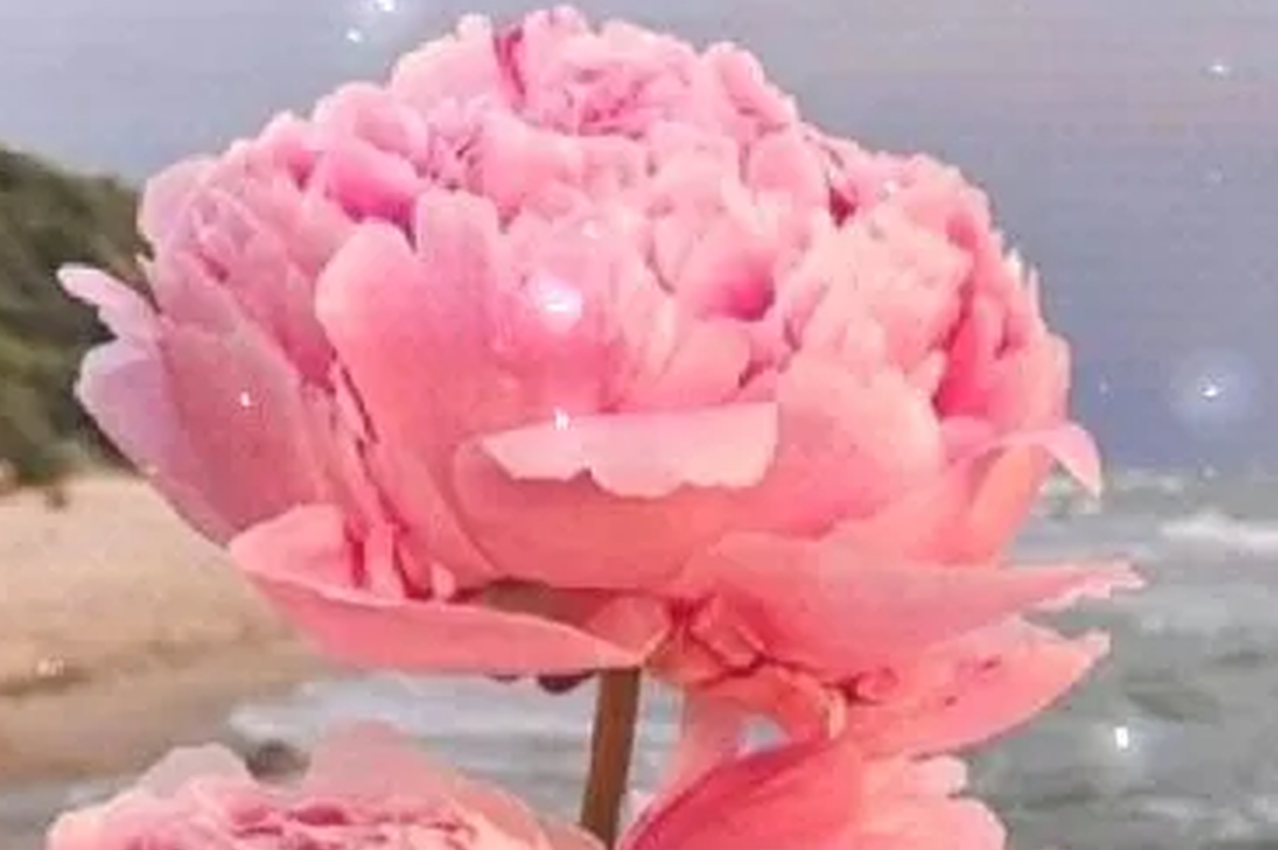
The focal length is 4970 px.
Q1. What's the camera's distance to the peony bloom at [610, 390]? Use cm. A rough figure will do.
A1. 78 centimetres.

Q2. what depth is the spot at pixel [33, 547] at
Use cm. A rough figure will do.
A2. 177 centimetres.

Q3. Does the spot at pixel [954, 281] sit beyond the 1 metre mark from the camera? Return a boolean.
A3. False

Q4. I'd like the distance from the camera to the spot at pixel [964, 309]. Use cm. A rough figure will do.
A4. 80 centimetres.

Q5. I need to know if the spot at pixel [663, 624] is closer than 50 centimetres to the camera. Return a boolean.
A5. False

